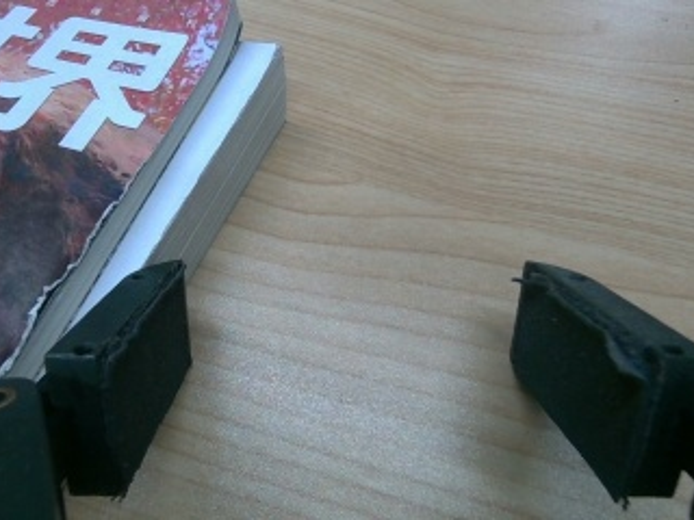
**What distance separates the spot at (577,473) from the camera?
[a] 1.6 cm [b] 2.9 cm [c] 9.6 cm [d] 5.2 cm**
[c] 9.6 cm

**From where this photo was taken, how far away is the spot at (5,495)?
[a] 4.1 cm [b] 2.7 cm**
[a] 4.1 cm

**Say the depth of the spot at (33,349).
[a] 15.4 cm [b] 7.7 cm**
[b] 7.7 cm

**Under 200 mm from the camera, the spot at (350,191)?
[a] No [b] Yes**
[b] Yes

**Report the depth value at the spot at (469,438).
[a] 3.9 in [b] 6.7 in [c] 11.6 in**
[a] 3.9 in

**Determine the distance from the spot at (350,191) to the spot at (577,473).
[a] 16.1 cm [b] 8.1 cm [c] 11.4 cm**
[b] 8.1 cm

